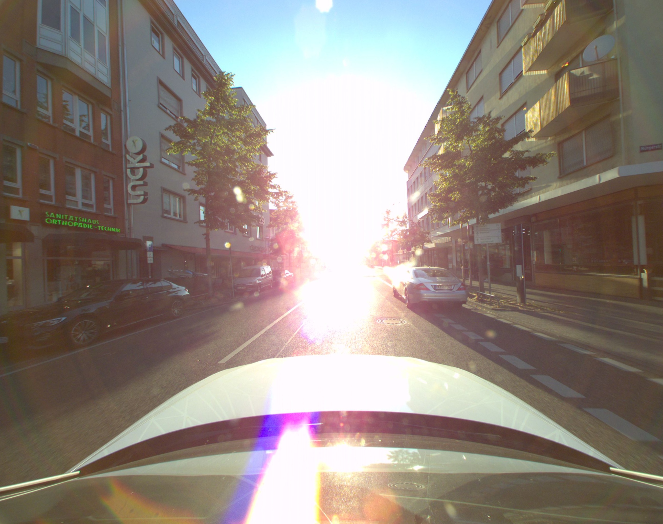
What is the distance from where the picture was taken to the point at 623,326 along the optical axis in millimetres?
5566

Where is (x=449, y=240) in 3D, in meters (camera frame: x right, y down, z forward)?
(10.87, -1.88, 23.81)

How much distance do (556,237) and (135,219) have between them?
76.0 feet

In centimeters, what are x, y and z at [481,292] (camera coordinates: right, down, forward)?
(568, 122, 970)

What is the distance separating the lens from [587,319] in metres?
6.31

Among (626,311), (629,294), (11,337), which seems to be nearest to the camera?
(11,337)

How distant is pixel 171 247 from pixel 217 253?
2.68m

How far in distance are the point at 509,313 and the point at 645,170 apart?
514cm

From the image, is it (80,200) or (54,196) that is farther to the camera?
(80,200)

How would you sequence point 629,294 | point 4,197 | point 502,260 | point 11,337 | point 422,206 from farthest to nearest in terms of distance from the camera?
1. point 422,206
2. point 502,260
3. point 629,294
4. point 4,197
5. point 11,337

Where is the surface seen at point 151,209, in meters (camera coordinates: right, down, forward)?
(-9.80, -2.66, 13.18)

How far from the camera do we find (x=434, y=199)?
1262 centimetres

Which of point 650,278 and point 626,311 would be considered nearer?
point 626,311

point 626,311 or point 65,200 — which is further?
point 65,200

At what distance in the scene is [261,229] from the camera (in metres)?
29.2

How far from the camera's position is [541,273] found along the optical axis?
1219cm

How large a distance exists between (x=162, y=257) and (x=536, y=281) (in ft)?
65.6

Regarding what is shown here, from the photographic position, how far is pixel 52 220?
862 cm

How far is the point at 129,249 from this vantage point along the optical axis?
1094 cm

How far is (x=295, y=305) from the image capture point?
364 inches

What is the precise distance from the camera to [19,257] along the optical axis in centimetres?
794

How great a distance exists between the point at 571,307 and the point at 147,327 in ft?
41.5

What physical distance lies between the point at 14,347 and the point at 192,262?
1273 centimetres
